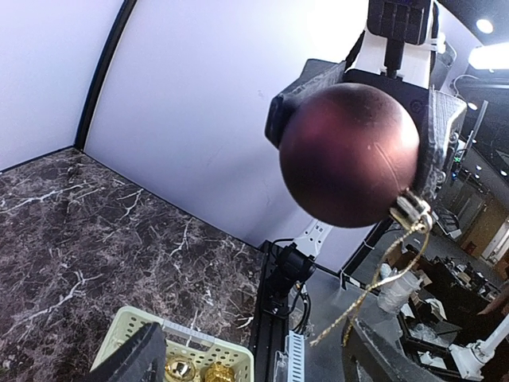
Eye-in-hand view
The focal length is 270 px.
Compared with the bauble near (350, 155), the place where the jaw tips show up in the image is lower.
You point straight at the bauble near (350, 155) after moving 2.4 cm right and 6.9 cm up.
